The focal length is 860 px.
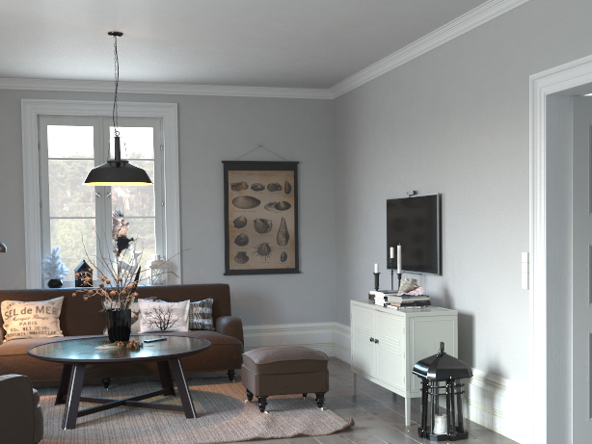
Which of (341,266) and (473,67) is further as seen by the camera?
(341,266)

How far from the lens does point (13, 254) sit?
316 inches

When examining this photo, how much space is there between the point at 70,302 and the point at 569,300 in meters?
4.45

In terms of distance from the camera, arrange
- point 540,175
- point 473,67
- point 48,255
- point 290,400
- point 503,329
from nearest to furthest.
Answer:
point 540,175
point 503,329
point 473,67
point 290,400
point 48,255

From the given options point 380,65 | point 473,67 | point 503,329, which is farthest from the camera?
point 380,65

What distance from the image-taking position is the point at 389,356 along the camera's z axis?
591cm

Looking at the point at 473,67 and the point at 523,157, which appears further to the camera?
the point at 473,67

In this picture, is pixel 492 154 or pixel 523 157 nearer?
pixel 523 157

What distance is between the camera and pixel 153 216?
27.6 ft

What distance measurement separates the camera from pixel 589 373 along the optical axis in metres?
4.89

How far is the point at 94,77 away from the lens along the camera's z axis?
7987mm

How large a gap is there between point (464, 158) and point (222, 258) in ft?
10.9

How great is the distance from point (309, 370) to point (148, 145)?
3346 millimetres

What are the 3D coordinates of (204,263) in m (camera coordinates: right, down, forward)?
(-0.90, 0.41, 8.49)

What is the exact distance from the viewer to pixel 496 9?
5.43m

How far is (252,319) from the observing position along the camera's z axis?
8.60 m

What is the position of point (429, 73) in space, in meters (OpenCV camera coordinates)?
(1.01, -1.12, 6.50)

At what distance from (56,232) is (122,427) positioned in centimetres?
301

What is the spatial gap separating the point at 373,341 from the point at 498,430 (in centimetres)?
121

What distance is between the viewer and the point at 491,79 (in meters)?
5.55

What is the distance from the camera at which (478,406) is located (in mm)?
5635

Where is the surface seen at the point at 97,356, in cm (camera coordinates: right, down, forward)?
(-132, 90, 570)

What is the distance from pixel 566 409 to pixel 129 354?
112 inches
